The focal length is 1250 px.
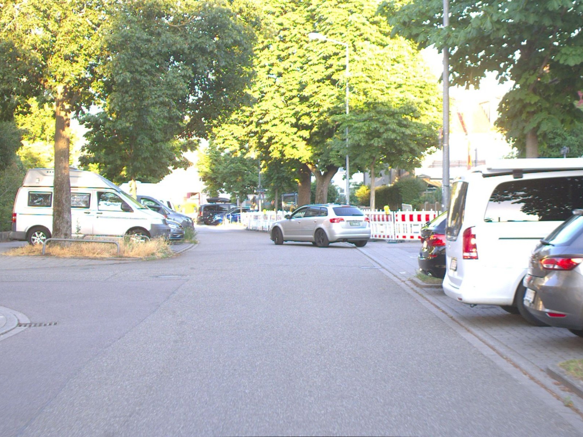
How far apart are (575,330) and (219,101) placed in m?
26.8

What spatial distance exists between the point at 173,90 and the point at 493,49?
39.3ft

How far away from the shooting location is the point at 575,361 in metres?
11.6

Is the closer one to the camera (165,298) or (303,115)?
(165,298)

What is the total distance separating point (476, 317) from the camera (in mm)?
16124

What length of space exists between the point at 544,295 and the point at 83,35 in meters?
21.5

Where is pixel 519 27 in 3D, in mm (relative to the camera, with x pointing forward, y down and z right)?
(20206, -3089, 3706)

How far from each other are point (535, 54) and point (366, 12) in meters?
43.2

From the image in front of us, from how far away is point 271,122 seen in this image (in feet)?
236

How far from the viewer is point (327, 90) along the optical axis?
65.3 metres

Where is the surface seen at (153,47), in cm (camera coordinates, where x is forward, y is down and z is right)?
(3111, -423, -343)

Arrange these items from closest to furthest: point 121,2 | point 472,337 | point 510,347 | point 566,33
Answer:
point 510,347
point 472,337
point 566,33
point 121,2

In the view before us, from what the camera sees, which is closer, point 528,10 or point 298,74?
point 528,10

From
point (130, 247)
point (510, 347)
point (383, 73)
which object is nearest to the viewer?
point (510, 347)

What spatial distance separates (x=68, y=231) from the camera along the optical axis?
35.1 metres

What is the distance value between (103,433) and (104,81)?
1072 inches

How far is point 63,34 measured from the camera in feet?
110

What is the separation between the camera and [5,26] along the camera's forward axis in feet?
111

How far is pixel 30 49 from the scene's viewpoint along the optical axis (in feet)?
104

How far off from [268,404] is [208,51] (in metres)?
25.0

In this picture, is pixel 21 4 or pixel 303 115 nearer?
pixel 21 4

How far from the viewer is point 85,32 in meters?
31.7

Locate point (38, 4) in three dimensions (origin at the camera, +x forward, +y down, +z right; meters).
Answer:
(31.46, -5.33, -6.37)
